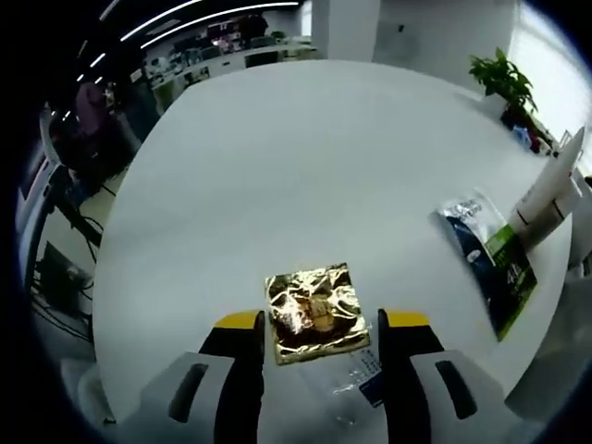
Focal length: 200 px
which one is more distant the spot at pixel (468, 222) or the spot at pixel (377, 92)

The spot at pixel (377, 92)

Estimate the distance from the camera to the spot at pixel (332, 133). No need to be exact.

25 centimeters

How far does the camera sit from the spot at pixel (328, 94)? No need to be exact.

34 centimeters

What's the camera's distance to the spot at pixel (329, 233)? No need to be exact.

16 centimeters

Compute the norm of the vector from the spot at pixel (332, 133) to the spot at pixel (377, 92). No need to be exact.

27 centimeters

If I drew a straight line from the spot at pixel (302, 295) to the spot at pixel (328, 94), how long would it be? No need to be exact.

39 centimeters

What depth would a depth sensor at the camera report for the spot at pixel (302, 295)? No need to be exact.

13 centimeters

